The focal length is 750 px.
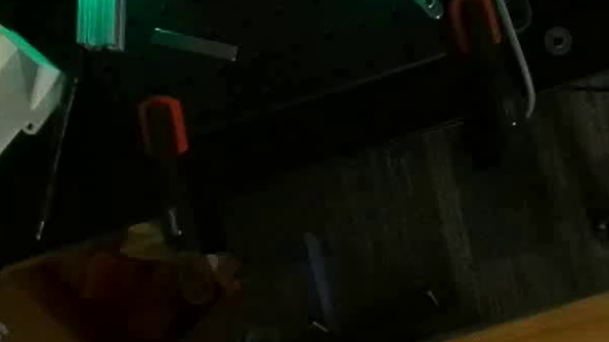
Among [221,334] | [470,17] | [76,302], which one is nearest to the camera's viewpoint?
[470,17]

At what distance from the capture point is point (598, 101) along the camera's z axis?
138.3 centimetres

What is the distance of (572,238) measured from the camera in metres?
1.38

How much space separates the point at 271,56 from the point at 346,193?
889 mm

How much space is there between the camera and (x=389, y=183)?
1406 millimetres

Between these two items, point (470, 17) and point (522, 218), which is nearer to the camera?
point (470, 17)

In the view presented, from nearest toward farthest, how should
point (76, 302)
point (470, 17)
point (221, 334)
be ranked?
point (470, 17) < point (221, 334) < point (76, 302)

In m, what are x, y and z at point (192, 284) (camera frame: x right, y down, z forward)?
(-0.196, 0.200, 1.319)

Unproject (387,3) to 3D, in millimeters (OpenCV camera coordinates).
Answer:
(58, -114, 530)

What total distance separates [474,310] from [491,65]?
0.95 m

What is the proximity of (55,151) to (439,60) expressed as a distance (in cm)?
28.3

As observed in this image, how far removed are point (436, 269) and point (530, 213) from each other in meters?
0.20

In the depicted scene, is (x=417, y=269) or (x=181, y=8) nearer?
(x=181, y=8)

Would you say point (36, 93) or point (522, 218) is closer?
point (36, 93)

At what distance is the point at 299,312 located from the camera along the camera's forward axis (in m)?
1.41

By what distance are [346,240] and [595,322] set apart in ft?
3.09

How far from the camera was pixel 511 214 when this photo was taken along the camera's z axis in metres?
1.39

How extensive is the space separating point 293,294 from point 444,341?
943 mm

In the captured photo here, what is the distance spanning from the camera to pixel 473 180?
4.576 feet

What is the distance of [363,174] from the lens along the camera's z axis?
1.41 metres

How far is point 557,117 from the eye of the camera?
138.8 centimetres

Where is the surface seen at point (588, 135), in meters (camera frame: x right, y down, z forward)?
(0.526, -0.065, 1.383)

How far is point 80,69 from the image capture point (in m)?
0.55
